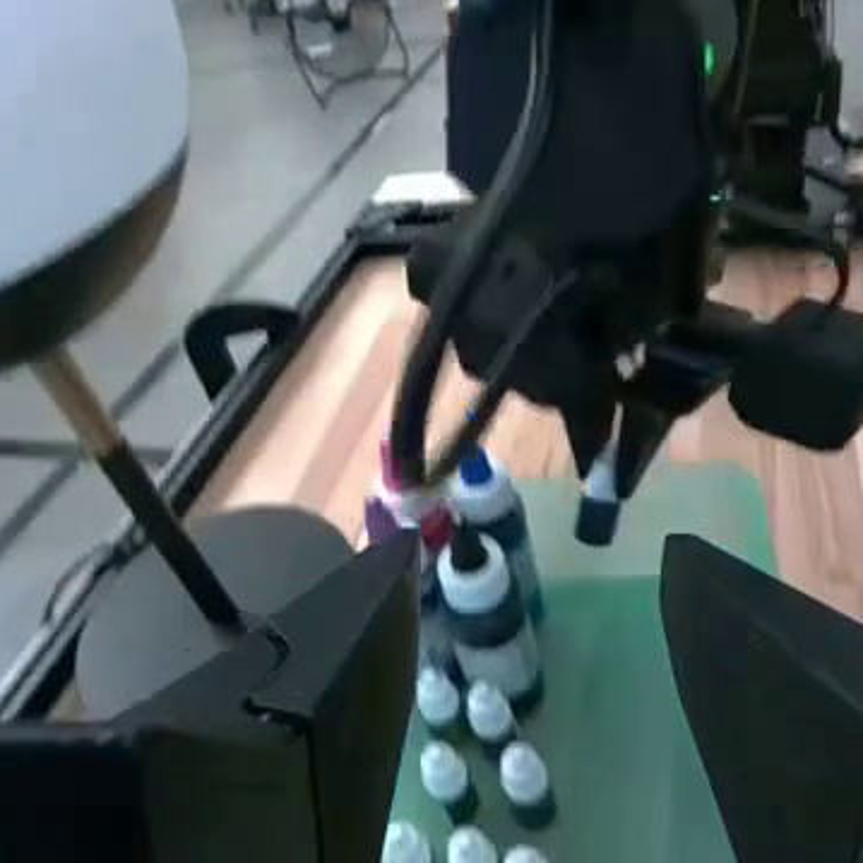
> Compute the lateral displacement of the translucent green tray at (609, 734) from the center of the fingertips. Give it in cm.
4.5 cm to the right
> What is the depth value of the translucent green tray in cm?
34.6 cm
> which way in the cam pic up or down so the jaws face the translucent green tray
Down
